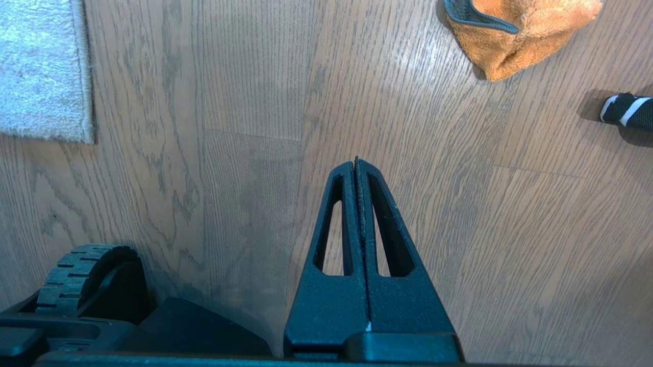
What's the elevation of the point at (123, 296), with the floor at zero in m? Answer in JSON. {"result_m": 0.058}
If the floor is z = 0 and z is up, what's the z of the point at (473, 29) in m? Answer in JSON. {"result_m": 0.029}
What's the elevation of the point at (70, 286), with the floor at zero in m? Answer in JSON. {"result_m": 0.113}
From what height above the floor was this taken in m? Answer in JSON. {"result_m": 0.417}
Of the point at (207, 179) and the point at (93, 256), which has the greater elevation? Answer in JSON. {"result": "point at (93, 256)"}
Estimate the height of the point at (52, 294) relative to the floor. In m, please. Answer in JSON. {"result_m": 0.121}
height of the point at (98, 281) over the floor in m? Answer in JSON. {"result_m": 0.084}
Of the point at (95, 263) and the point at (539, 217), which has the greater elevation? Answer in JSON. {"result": "point at (95, 263)"}
